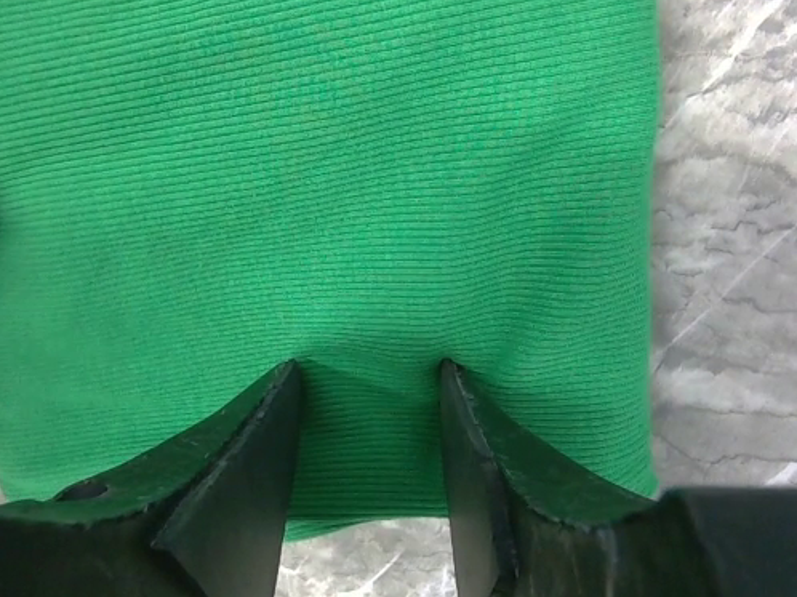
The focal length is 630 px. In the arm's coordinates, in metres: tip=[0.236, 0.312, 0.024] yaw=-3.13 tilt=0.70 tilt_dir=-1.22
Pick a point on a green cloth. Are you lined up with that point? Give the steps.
Green cloth: pixel (351, 149)
Spot straight below the gripper: (368, 381)
Offset right in the picture ≈ 0.000 m
Offset up in the picture ≈ 0.053 m
Picture right, in the arm's axes = (cos(yaw), sin(yaw)) = (cos(-3.13), sin(-3.13)) = (-1.000, -0.012)
Picture up, in the arm's axes = (-sin(yaw), cos(yaw)) = (0.012, -1.000)
Move = offset right × picture right + offset up × picture up = 0.000 × (-1.000, -0.012) + 0.053 × (0.012, -1.000) = (0.001, -0.053) m
Goal = tip + move = (0.236, 0.312) + (0.001, -0.053) = (0.237, 0.259) m
Distance to move = √(0.001² + (-0.053)²) = 0.053 m
Lined up (within 0.02 m)? 0.053 ≥ 0.02, so no
